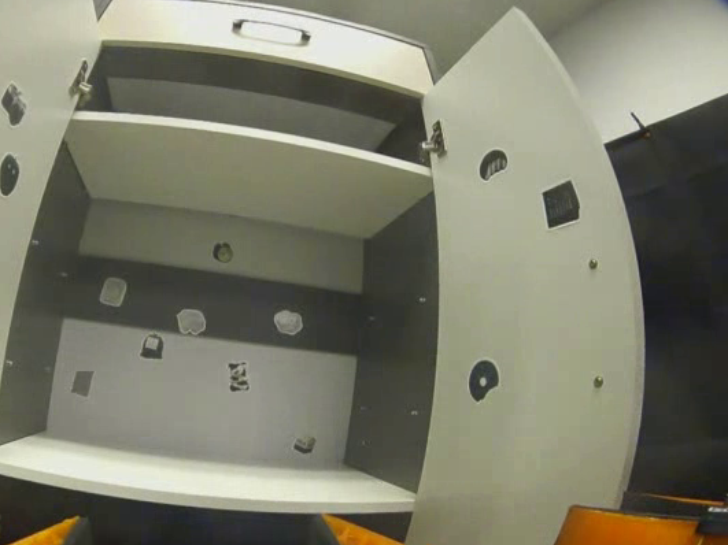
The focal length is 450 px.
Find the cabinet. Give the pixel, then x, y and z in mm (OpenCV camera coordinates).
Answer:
(207,234), at (-243, -71, 659)

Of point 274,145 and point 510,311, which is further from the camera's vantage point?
point 274,145

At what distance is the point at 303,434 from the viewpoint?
649mm

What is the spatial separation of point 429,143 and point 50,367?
62.5 centimetres

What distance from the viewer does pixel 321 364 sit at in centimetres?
68.5

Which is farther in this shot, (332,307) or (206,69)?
(332,307)

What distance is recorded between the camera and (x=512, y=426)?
343 millimetres

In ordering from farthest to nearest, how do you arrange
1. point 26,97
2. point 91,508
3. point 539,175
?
point 91,508 > point 539,175 > point 26,97

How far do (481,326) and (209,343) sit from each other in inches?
16.02

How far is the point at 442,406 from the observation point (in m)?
0.45

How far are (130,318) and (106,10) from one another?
0.54 metres

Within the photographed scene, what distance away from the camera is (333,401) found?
0.68m

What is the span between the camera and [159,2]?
1.571ft

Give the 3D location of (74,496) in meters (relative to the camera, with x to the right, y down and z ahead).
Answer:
(-0.364, 0.344, 0.416)

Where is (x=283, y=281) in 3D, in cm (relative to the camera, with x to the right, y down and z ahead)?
(-12.9, 1.6, 69.2)

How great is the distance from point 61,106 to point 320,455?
0.66m

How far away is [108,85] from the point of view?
525 mm

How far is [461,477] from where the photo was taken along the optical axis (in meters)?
0.38
